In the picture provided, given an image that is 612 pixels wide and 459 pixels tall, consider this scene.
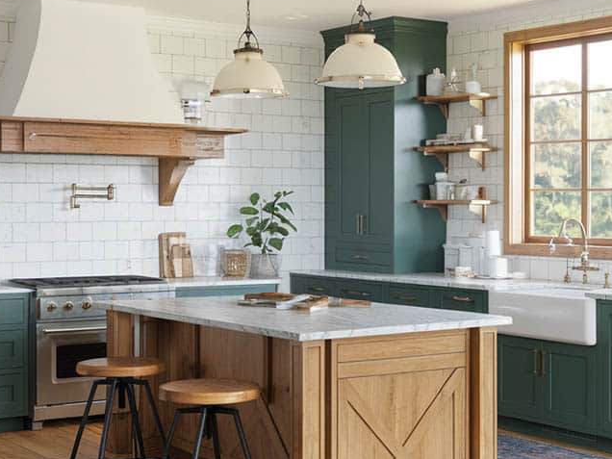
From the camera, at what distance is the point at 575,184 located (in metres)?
7.51

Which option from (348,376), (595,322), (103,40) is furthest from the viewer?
(103,40)

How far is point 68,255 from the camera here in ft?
25.8

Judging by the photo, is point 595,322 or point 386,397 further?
point 595,322

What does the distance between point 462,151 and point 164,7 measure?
2.25 m

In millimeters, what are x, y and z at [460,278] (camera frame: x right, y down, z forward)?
(1030, 327, 7672)

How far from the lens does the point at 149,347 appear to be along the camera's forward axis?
6185 mm

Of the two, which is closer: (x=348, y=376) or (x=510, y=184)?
(x=348, y=376)

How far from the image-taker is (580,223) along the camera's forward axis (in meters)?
7.28

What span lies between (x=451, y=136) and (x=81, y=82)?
2534 millimetres

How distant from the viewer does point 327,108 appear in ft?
29.0

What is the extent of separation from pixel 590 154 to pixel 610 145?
0.17m

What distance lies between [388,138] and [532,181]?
1.06 metres

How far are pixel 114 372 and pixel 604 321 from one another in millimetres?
2721

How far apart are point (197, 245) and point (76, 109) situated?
151 cm

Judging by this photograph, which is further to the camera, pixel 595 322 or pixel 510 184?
pixel 510 184

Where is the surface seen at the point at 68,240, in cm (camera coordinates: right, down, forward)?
(-160, 7, 787)

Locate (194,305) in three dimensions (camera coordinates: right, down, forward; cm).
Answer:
(-54, 37, 568)

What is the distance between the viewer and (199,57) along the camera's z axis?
8.33 m

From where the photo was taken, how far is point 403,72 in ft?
26.6

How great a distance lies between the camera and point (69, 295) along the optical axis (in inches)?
286

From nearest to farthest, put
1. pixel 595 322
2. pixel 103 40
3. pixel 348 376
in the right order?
pixel 348 376 < pixel 595 322 < pixel 103 40

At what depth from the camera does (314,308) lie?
5.33 metres
